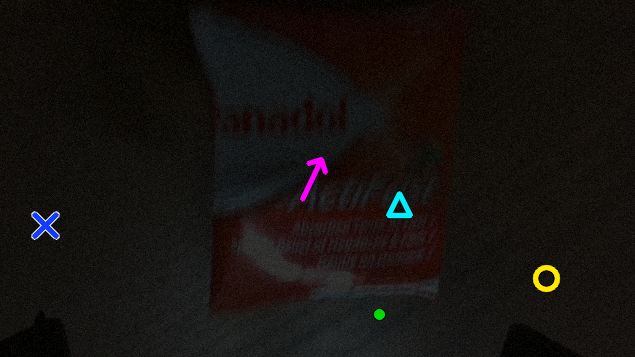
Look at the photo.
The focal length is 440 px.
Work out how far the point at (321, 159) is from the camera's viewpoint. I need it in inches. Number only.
4.4
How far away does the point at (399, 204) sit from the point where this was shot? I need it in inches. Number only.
4.6
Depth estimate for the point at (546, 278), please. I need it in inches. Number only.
6.5
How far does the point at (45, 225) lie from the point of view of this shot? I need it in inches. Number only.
5.7
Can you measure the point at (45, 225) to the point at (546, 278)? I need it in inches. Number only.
7.1
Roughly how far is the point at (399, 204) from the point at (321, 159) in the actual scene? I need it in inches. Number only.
1.0
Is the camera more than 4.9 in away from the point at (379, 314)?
Yes.
